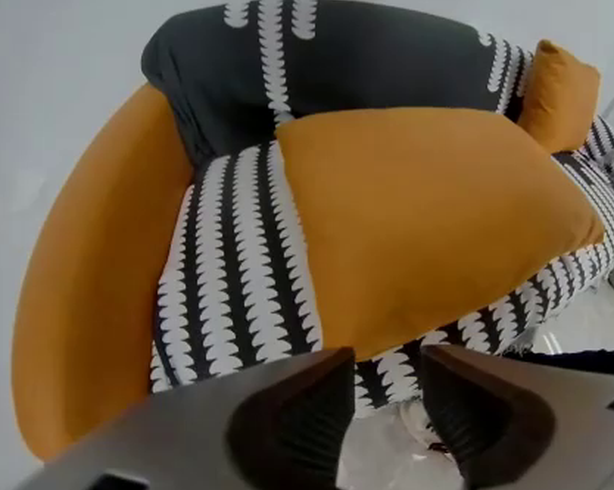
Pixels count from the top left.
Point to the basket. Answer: I'd need a view that shows the basket, and this one doesn't.
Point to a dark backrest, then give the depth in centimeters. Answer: x=364, y=61, 36.5 cm
